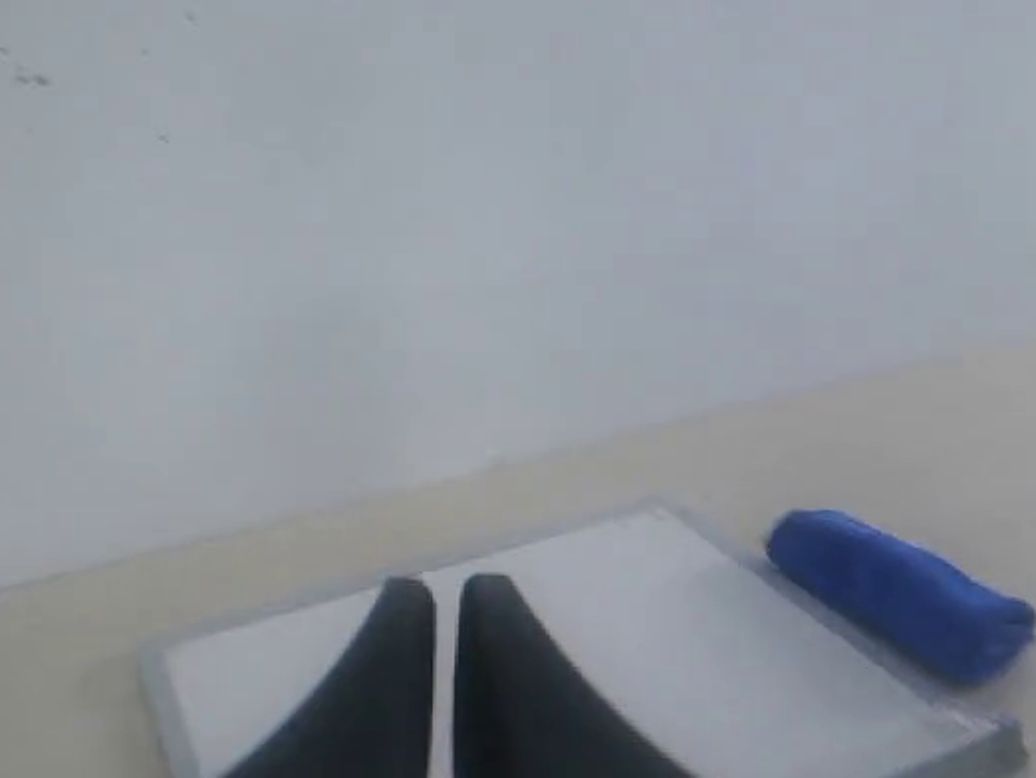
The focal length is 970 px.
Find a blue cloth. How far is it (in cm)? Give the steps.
Pixel: (902, 592)
Endpoints: (874, 636), (922, 547)
Size in the image = √((922 - 874)² + (636 - 547)²) = 101 px
True size ≈ 6.1 cm
Depth = focal length · true size / size in the image = 970 · 6.1 / 101 = 58.6 cm
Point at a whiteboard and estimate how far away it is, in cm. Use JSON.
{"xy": [693, 665], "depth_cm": 57.5}
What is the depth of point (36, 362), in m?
0.628
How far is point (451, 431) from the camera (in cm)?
77.8
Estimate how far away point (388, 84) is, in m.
0.639
